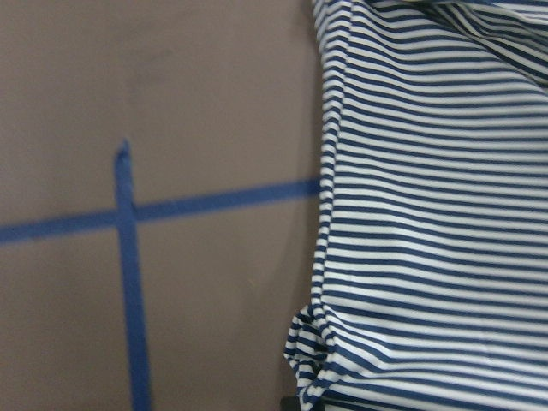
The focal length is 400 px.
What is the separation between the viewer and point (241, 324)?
0.711 feet

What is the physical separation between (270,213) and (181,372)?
98 mm

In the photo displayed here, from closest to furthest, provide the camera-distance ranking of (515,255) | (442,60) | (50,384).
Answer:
(50,384) → (515,255) → (442,60)

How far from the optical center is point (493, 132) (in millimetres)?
246

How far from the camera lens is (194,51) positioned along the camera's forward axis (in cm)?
24.6

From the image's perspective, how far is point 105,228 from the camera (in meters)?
0.222

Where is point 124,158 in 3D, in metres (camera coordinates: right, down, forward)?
(-0.087, -0.028, 0.231)

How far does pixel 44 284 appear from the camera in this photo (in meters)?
0.214

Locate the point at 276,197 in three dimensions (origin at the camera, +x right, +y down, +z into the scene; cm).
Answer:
(0.1, -0.6, 23.1)

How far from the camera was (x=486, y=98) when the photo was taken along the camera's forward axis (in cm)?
24.8

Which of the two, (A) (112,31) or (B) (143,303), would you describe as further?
(A) (112,31)

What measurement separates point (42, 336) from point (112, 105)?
134 millimetres

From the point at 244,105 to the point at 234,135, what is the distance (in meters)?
0.020

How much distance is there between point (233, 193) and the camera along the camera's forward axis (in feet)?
0.757

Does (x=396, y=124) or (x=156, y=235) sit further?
(x=396, y=124)

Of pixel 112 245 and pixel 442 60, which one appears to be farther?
pixel 442 60

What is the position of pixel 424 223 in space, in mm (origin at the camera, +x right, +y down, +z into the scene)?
(88, 9, 235)

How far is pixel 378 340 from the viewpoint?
8.40 inches

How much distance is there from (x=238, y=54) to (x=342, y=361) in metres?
0.187

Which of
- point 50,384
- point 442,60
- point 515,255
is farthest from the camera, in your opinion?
point 442,60

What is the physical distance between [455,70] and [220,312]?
207 millimetres

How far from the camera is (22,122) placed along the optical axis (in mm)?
225

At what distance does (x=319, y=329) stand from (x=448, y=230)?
0.320 feet
